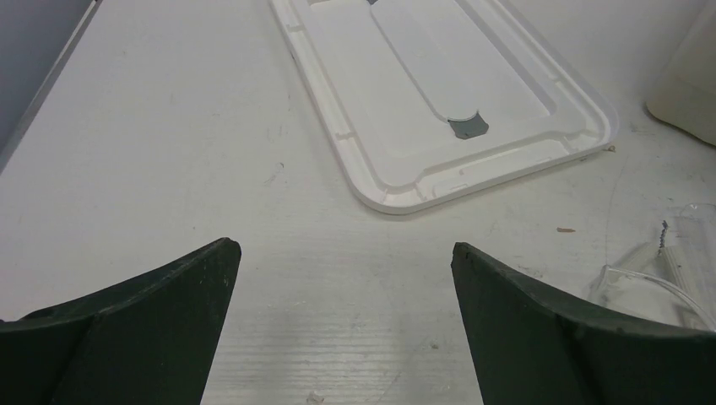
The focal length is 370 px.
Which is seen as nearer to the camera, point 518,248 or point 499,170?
point 518,248

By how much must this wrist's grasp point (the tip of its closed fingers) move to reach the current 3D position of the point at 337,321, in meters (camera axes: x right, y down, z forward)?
(-0.006, 0.049, 0.063)

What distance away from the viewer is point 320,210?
249 millimetres

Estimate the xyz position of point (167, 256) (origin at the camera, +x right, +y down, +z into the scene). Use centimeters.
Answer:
(-11.8, 3.1, 22.8)

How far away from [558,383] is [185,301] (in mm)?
95

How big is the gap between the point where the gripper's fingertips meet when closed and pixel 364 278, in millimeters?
81

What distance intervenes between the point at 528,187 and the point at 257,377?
0.218m

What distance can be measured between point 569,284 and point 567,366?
18.7 centimetres

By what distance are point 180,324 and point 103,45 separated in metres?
0.337

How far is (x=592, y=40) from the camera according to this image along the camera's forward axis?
35.5 cm

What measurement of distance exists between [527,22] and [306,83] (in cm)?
23.2

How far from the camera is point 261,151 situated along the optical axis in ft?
0.891

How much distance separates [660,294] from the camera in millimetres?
226

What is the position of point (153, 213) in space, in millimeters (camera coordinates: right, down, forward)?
(-135, 5, 243)

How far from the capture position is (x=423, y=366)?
20.1 centimetres

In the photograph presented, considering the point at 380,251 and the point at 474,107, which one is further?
the point at 474,107

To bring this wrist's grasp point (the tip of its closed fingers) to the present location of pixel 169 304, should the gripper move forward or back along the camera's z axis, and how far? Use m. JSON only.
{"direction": "back", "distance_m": 0.053}

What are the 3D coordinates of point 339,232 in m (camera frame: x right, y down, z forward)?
(-0.011, 0.017, 0.241)

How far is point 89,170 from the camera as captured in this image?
0.847 ft

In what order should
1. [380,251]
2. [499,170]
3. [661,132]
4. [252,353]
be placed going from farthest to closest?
[661,132], [499,170], [380,251], [252,353]

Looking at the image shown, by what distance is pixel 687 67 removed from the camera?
0.262 m

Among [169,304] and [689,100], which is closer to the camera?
[169,304]

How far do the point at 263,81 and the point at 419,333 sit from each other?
23.4 cm

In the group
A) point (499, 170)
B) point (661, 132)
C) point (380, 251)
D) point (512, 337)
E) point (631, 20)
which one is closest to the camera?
point (512, 337)

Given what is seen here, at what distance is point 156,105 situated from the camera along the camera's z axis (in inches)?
11.48

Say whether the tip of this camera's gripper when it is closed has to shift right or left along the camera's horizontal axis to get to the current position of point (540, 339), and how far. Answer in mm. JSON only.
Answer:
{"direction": "right", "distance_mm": 44}

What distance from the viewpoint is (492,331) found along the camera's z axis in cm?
10.4
